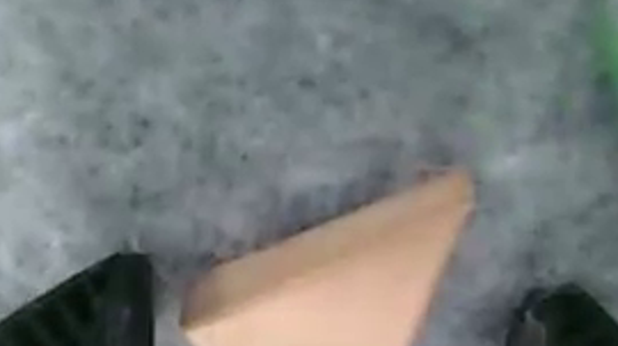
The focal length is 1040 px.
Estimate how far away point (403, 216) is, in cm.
10.6
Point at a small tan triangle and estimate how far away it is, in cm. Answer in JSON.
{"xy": [330, 319], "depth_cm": 11.0}
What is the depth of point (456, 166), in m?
0.11
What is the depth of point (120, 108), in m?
0.10
